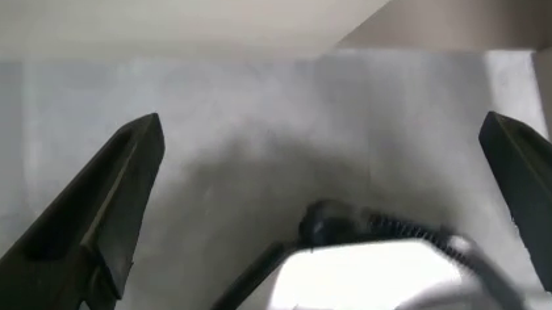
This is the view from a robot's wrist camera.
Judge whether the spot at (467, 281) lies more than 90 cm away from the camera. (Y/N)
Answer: N
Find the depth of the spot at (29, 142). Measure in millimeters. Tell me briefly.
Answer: The estimated depth of the spot at (29, 142) from the camera is 661 mm.
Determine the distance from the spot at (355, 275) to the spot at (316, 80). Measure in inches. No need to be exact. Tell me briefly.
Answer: Measured in 3D, the distance from the spot at (355, 275) to the spot at (316, 80) is 14 in.
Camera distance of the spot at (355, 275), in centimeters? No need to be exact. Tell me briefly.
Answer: The spot at (355, 275) sits 51 cm from the camera.
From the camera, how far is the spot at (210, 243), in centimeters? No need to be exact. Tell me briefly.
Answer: From the viewpoint of this photo, the spot at (210, 243) is 72 cm away.
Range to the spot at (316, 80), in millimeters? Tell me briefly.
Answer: The spot at (316, 80) appears at a camera distance of 740 mm.
